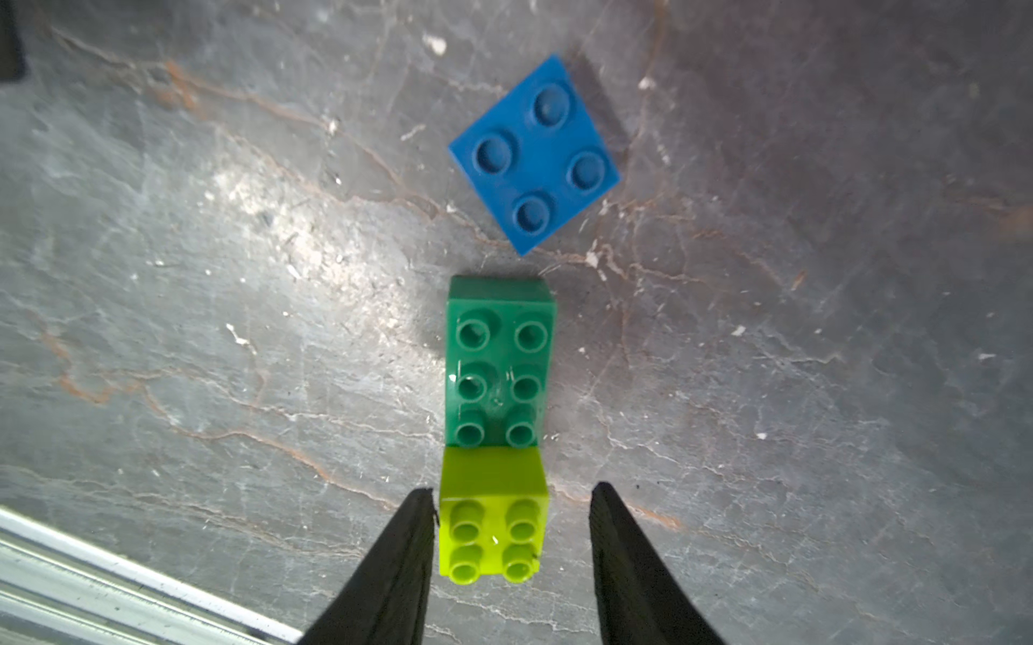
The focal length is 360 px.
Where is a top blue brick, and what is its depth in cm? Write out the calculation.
Location: (532, 157)
Opposite edges: (498, 103), (581, 211)
Apparent size = √((581 - 498)² + (211 - 103)²) = 136 px
Actual size ≈ 3.1 cm
Distance from the camera = focal length × actual size / apparent size = 360 × 3.1 / 136 = 8.2 cm
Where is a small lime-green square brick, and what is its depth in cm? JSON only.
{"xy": [493, 478], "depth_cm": 10.6}
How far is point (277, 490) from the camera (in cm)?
14.3
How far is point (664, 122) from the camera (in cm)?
10.6
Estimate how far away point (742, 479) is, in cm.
16.4
